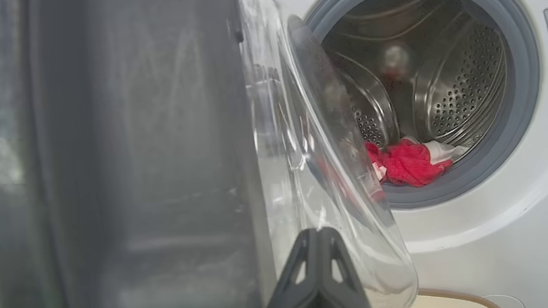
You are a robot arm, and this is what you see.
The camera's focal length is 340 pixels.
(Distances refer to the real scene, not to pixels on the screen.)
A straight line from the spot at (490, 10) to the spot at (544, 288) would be 45.3 centimetres long.
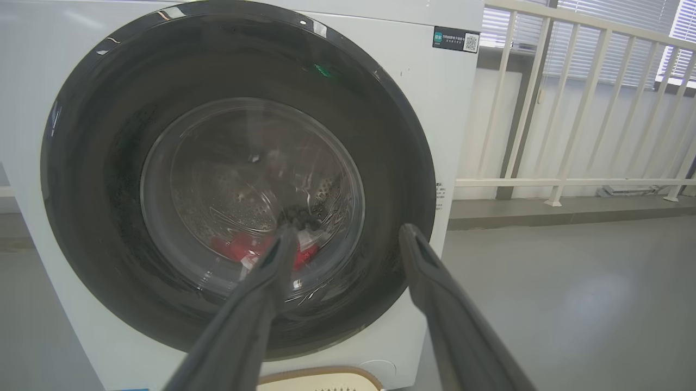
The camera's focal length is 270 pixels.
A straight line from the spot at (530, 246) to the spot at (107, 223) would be 155.3 centimetres long.
